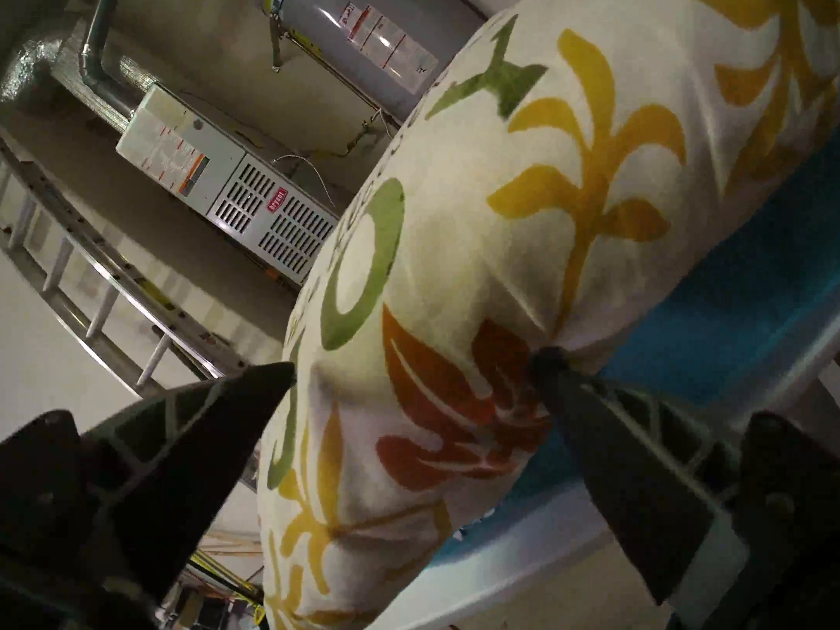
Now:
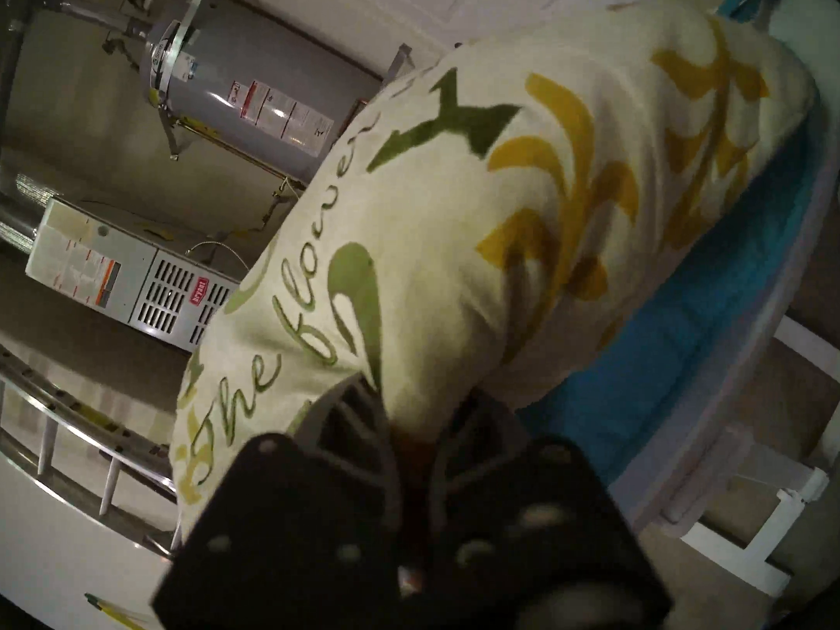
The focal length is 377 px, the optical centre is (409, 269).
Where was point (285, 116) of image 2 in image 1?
[391, 47]
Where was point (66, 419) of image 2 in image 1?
[128, 290]
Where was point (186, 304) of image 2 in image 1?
[262, 210]
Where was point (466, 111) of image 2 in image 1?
moved
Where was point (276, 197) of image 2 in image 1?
[365, 127]
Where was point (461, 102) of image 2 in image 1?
moved
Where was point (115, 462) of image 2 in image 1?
[165, 339]
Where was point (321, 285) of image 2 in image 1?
moved
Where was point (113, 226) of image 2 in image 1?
[208, 122]
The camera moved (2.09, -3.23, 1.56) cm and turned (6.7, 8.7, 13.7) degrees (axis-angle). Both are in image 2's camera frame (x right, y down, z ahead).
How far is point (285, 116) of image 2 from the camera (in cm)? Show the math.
In image 1: (391, 47)
Lens distortion: small
With the camera's turn undone = (391, 47) rotated by (-6.7, -8.7, -13.7) degrees = (290, 114)
Shift in x = 290 - 285 = 5 px, too small to triangulate
Estimated depth ≈ 162.6 cm
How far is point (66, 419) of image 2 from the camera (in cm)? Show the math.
In image 1: (128, 290)
Lens distortion: too large to triangulate
Estimated depth ≈ 111.2 cm
